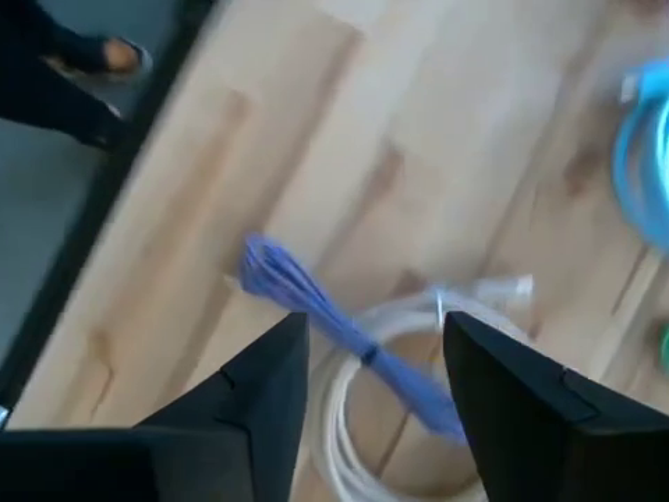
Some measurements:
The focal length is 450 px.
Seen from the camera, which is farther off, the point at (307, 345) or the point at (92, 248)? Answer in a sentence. Between the point at (92, 248) and the point at (307, 345), the one that lies farther from the camera is the point at (92, 248).
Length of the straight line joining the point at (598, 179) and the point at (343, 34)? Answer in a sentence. A straight line from the point at (598, 179) to the point at (343, 34) would be 18.2 cm long.
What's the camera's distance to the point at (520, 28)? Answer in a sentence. The estimated depth of the point at (520, 28) from the camera is 27.9 cm.
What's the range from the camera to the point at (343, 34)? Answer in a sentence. The estimated depth of the point at (343, 34) from the camera is 28.8 cm.
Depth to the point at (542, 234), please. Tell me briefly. The scene depth at the point at (542, 234) is 27.2 cm.
